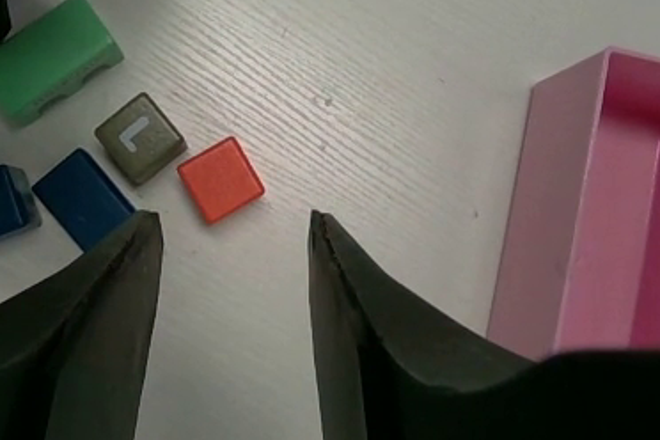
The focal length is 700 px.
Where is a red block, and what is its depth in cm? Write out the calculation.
Location: (220, 178)
Edges: (204, 151), (237, 208)
Size in pixels = √((237 - 204)² + (208 - 151)²) = 66 px
True size ≈ 2.9 cm
Distance from the camera = focal length × true size / size in pixels = 700 × 2.9 / 66 = 30.8 cm
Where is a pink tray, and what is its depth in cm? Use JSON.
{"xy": [630, 226], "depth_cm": 34.2}
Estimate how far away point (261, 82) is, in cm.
34.3
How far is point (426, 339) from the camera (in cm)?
8.2
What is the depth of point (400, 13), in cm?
35.0
